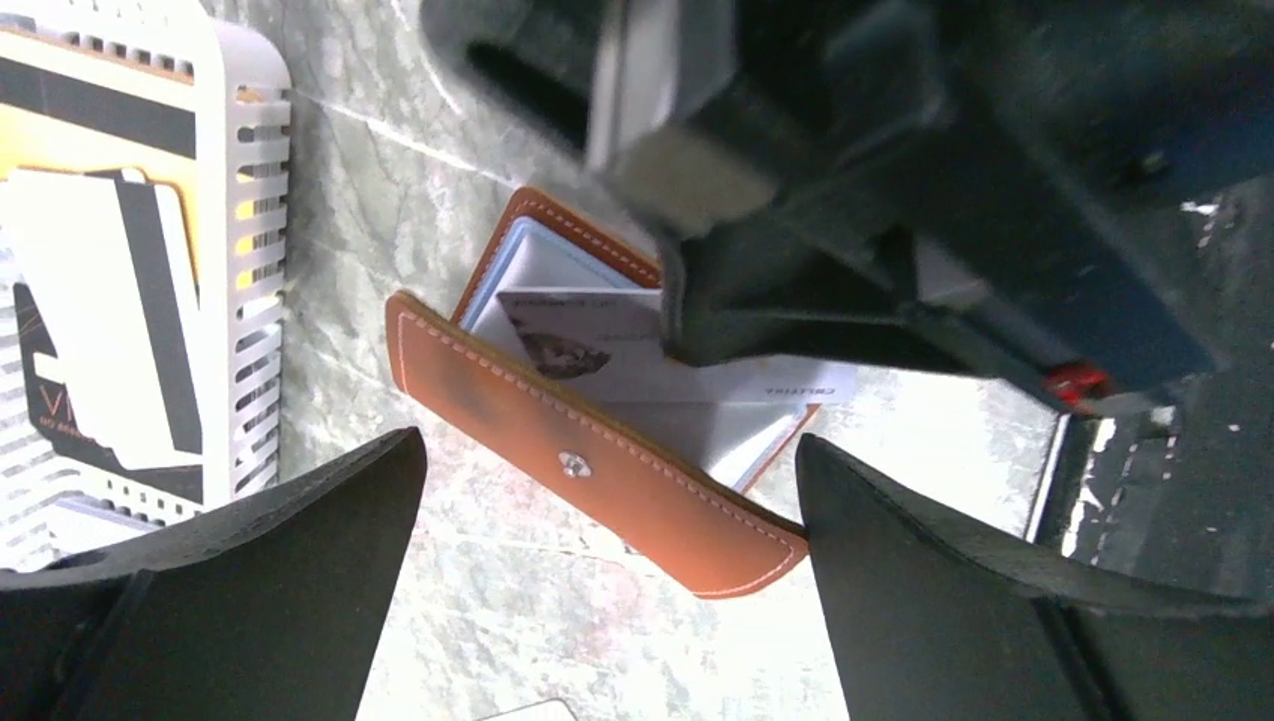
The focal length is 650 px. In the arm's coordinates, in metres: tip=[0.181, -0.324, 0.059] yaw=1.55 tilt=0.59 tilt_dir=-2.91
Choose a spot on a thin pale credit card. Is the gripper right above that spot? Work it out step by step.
Thin pale credit card: at (630, 374)
Going straight down, the gripper lands at: (636, 385)
Gap right in the picture ~ -0.001 m
Gap up in the picture ~ 0.003 m
Picture right, in the arm's axes = (cos(yaw), sin(yaw)) = (cos(1.55), sin(1.55)) = (0.021, 1.000)
Picture up, in the arm's axes = (-sin(yaw), cos(yaw)) = (-1.000, 0.021)
Move = gap right * picture right + gap up * picture up = -0.001 * (0.021, 1.000) + 0.003 * (-1.000, 0.021) = (-0.003, -0.001) m
New position = tip + move = (0.181, -0.324) + (-0.003, -0.001) = (0.178, -0.325) m
Length of the move = sqrt((-0.003)**2 + (-0.001)**2) = 0.003 m
Lined up (within 0.02 m)? 0.003 < 0.02, so yes
